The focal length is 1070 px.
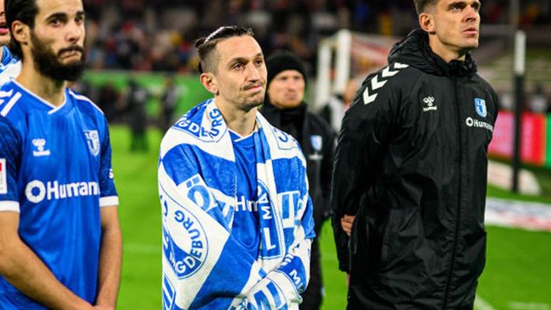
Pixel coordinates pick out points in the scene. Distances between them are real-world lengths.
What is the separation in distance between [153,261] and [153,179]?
923cm

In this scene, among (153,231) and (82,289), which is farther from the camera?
(153,231)

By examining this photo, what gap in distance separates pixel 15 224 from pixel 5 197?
0.09 metres

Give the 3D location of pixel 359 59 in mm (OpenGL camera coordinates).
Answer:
(2012, 2286, -25834)

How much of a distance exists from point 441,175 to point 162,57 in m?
34.5

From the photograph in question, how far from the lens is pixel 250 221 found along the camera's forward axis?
4.43 metres

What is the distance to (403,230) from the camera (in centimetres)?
487

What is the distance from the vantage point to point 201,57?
4.68 meters

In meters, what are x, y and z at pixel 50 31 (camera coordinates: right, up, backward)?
(-0.72, 0.40, -3.39)

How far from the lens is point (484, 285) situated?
1153 cm

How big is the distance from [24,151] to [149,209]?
13.6m

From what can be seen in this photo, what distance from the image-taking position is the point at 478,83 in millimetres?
5192

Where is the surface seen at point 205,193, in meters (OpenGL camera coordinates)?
(-0.28, -0.16, -4.33)

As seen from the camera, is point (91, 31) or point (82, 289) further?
point (91, 31)

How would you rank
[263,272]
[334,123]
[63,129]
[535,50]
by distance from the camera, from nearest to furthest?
[63,129] → [263,272] → [334,123] → [535,50]

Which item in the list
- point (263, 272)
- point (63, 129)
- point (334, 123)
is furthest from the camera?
point (334, 123)

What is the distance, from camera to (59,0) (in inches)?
134

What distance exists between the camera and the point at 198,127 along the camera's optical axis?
14.7 feet

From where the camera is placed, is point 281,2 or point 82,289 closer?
point 82,289

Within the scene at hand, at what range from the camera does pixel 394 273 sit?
4871 millimetres

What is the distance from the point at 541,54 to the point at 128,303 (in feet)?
102

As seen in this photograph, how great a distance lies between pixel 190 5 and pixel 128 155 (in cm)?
1558

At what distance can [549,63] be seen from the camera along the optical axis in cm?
3803
